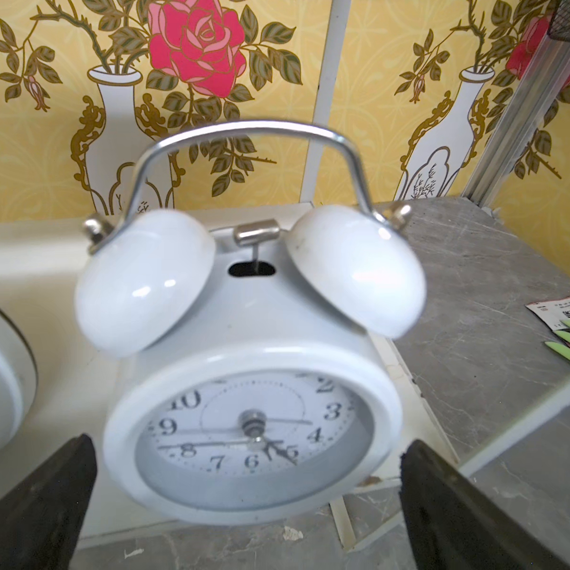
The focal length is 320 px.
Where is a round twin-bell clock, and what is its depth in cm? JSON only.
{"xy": [254, 418], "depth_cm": 8.7}
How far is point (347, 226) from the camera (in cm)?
7.4
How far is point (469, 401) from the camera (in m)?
0.325
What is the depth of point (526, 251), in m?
0.504
